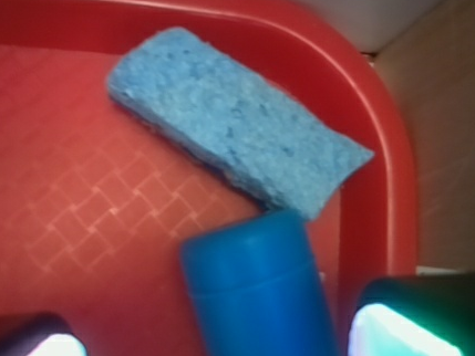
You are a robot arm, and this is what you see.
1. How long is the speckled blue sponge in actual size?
In the real world, the longest dimension of the speckled blue sponge is about 0.063 metres.
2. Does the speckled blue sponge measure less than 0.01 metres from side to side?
No
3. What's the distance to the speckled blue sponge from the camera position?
The estimated depth of the speckled blue sponge from the camera is 0.093 metres.
